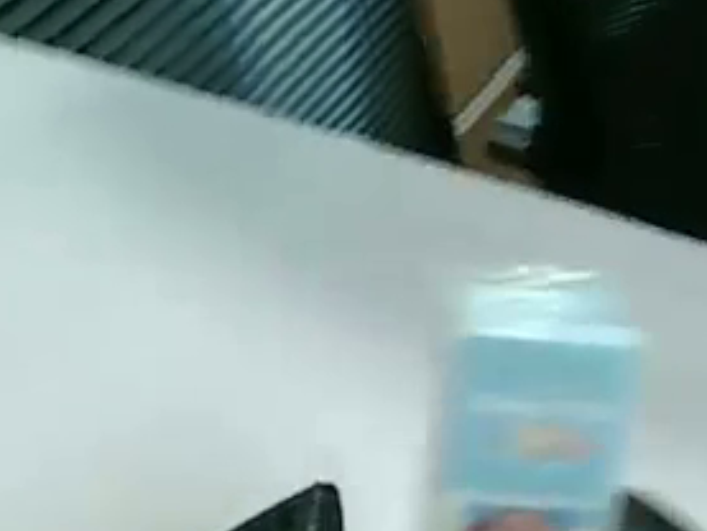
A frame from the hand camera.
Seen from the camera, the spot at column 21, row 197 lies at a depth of 46.5 centimeters.
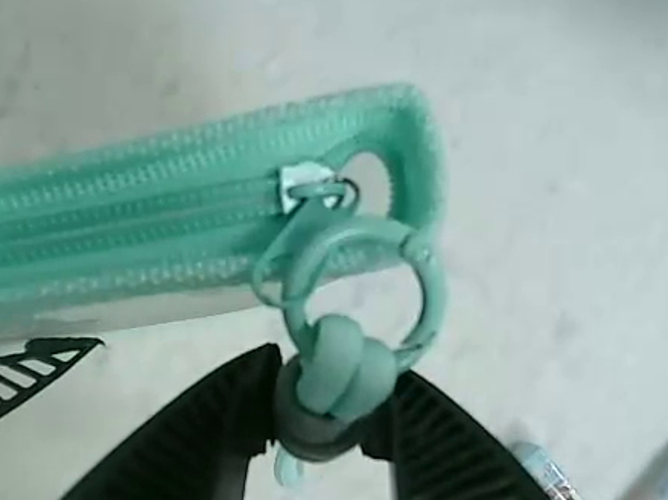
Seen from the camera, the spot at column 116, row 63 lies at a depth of 30.3 centimeters.
